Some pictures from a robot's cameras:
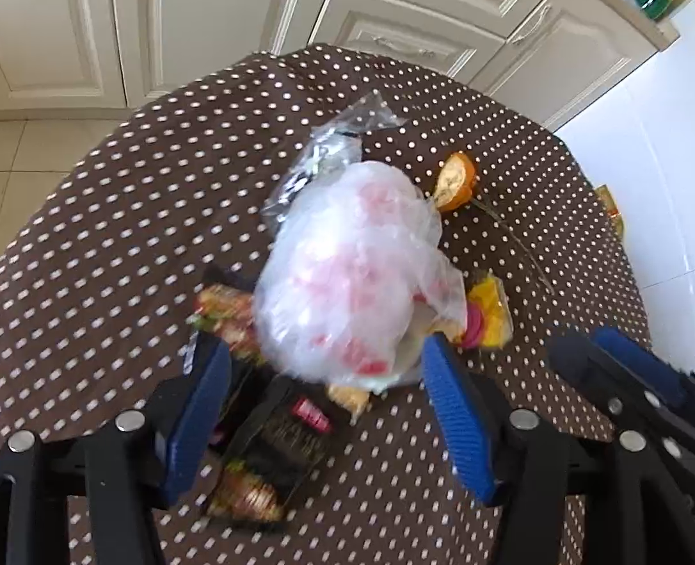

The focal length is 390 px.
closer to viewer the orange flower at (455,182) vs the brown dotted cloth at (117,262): The brown dotted cloth
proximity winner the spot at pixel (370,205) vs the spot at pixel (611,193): The spot at pixel (370,205)
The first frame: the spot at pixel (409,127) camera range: 274 mm
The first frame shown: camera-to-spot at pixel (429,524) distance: 211 mm
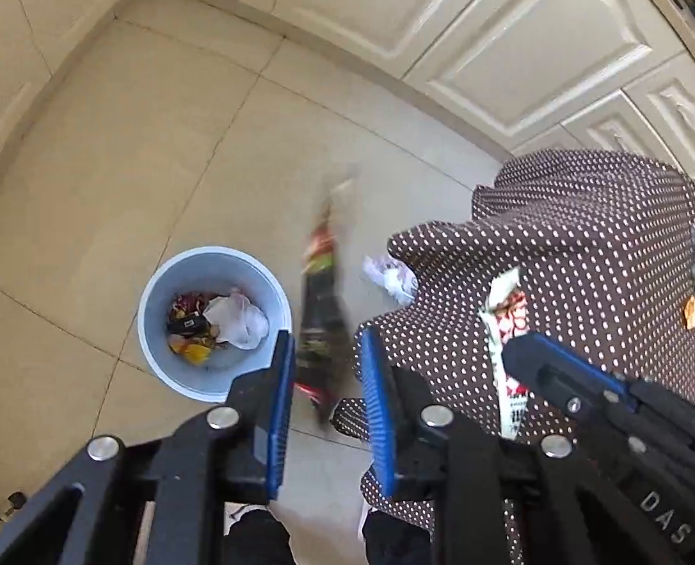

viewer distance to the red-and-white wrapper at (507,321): 385 mm
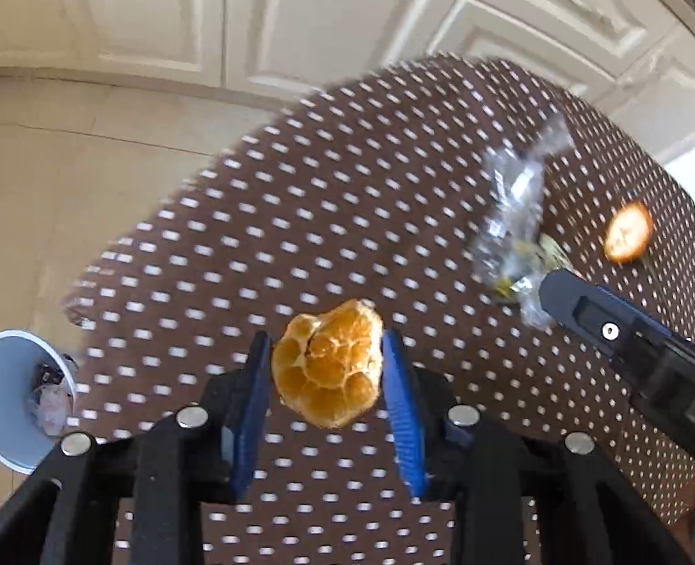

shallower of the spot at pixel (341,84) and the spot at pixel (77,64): The spot at pixel (341,84)
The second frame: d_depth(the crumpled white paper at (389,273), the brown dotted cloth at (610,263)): 347 mm
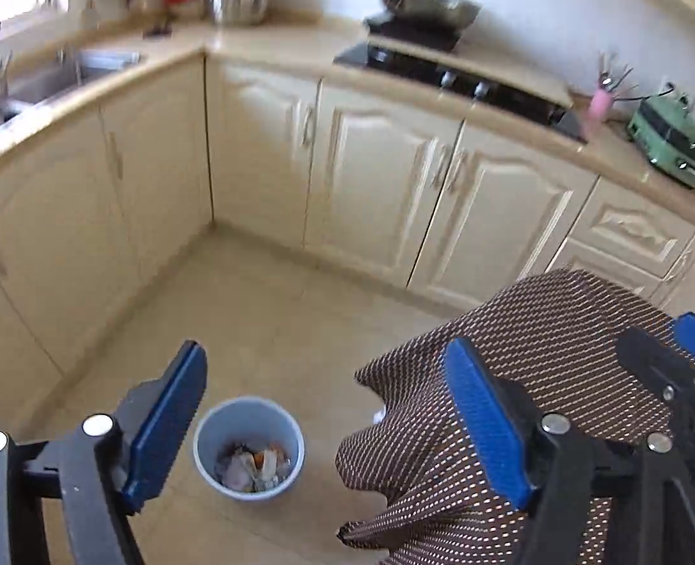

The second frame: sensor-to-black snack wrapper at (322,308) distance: 898 mm
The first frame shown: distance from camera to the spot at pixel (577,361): 128 mm
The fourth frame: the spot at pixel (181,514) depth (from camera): 842 mm
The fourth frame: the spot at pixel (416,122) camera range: 964 mm
